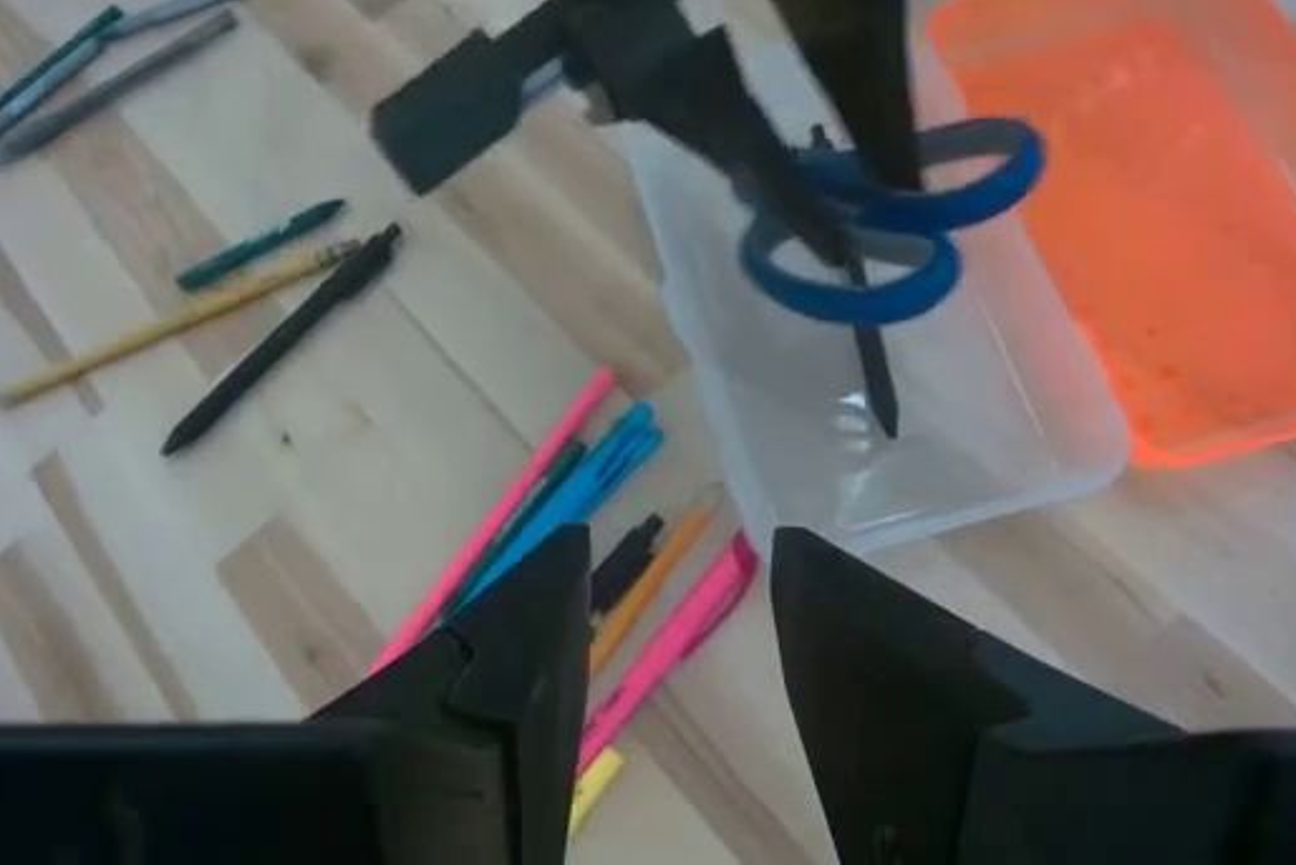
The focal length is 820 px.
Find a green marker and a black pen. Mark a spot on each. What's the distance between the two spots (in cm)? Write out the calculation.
Green marker: pixel (230, 261), depth: about 38.8 cm
Black pen: pixel (369, 261), depth: about 37.5 cm
Gap in the image plane: about 7.0 cm
Depth gap = 38.8 - 37.5 = 1.3 cm
Total distance = sqrt(gap in the image plane^2 + depth gap^2) = sqrt(7.0^2 + 1.3^2) = 7.1 cm
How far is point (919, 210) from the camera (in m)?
0.201
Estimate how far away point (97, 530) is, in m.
0.354
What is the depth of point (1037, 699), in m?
0.062
